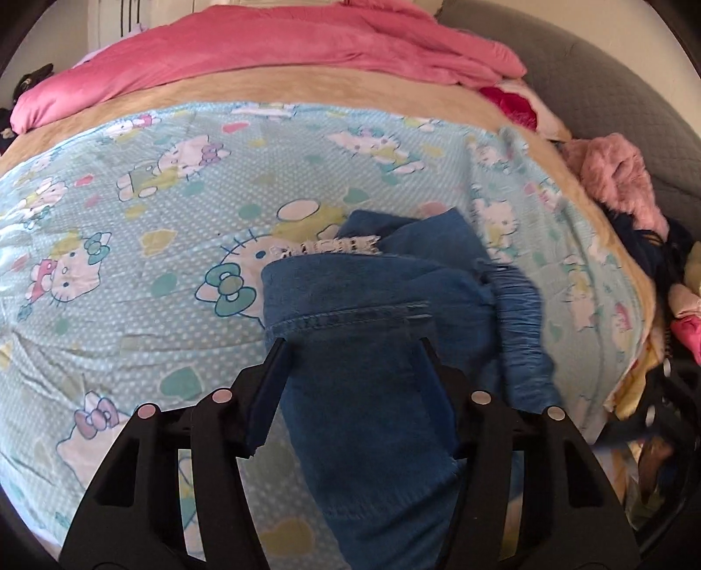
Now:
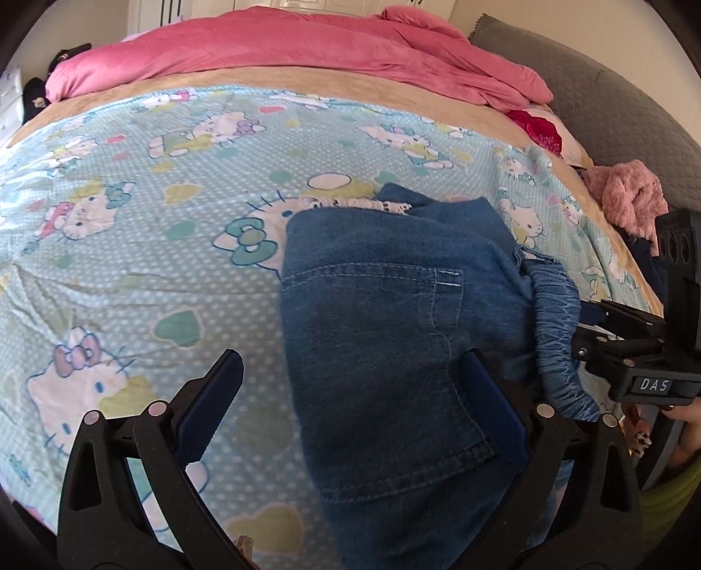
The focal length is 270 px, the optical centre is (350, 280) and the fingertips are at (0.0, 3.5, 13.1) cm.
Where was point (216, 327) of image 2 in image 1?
[214, 380]
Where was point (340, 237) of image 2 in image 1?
[312, 286]
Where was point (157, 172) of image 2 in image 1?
[130, 217]
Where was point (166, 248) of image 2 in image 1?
[153, 306]
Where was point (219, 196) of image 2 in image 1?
[193, 242]
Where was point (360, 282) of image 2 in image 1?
[335, 331]
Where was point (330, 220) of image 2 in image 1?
[300, 270]
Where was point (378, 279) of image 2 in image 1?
[351, 326]
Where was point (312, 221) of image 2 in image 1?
[284, 272]
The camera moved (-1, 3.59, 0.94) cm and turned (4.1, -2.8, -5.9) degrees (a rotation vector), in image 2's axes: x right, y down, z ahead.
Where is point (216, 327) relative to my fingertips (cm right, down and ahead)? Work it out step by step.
Match in image 1: (214, 380)
Lens distortion: too large to triangulate
Depth by eye ≈ 12.7 cm
Right of the camera ≈ -6.9 cm
Down from the camera ≈ 2.5 cm
Offset = (right, down, depth) − fingertips = (-6.9, 2.5, 12.7) − (0.0, 3.5, 13.1) = (-6.9, -1.0, -0.4) cm
Between the fingers? no
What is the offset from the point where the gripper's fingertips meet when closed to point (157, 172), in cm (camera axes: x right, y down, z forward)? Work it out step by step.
Match in image 1: (130, 217)
Lens distortion: too large to triangulate
Depth by eye ≈ 18.7 cm
Right of the camera ≈ -17.7 cm
Down from the camera ≈ -9.9 cm
Offset = (right, down, depth) − fingertips = (-17.7, -9.9, 18.7) − (0.0, 3.5, 13.1) = (-17.7, -13.4, 5.6) cm
Between the fingers? no
